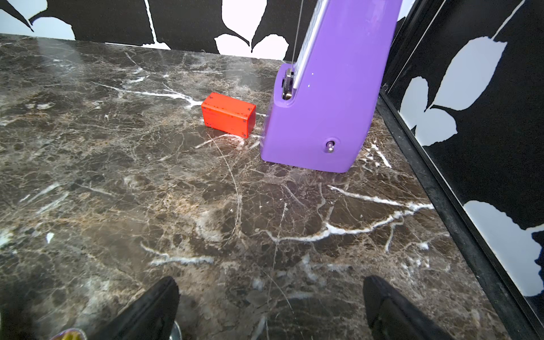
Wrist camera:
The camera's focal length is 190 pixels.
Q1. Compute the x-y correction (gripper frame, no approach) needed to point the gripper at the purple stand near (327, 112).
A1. To line the gripper up with the purple stand near (327, 112) in its own frame, it should move 5.1 cm right and 5.8 cm up.

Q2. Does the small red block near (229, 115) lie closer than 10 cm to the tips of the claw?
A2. no

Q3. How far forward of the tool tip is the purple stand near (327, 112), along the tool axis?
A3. 11.5 cm along the approach axis.

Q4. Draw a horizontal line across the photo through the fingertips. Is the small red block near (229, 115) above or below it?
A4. The small red block near (229, 115) appears above the fingertips in the photo.

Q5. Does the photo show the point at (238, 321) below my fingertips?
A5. Yes.

